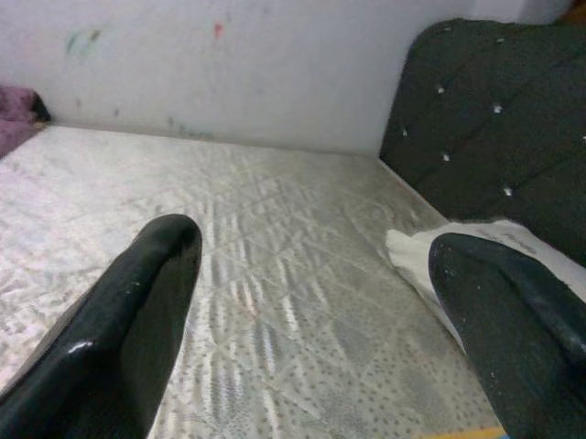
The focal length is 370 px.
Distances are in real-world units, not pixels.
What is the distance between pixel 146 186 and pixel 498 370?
1.03m

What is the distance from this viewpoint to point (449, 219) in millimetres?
1140

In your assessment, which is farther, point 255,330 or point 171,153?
point 171,153

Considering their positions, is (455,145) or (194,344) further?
(455,145)

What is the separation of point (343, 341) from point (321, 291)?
130 millimetres

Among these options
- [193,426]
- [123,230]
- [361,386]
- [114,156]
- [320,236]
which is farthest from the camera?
[114,156]

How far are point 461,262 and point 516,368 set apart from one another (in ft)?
0.09

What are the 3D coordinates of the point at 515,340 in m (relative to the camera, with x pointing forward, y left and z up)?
(0.070, -0.041, -0.023)

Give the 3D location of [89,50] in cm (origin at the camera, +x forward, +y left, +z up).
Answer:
(120.5, 67.9, 54.8)

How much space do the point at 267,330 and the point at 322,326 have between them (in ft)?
0.33

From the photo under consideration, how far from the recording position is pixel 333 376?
22.49 inches

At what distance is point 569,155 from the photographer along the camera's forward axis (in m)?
0.81

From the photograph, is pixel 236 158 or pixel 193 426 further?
pixel 236 158

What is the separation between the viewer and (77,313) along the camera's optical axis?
0.06 metres

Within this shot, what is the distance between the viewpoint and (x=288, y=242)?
88.0cm

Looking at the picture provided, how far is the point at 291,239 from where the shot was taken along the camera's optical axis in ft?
2.95

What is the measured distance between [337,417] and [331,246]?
1.458 feet

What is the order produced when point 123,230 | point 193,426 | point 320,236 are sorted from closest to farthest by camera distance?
point 193,426 < point 123,230 < point 320,236

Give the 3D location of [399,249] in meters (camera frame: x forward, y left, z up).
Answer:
(0.829, -0.229, -0.069)

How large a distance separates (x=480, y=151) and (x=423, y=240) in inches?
15.92

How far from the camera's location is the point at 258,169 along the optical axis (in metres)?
1.24

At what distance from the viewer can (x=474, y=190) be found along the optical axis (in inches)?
41.35

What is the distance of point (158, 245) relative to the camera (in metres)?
0.08
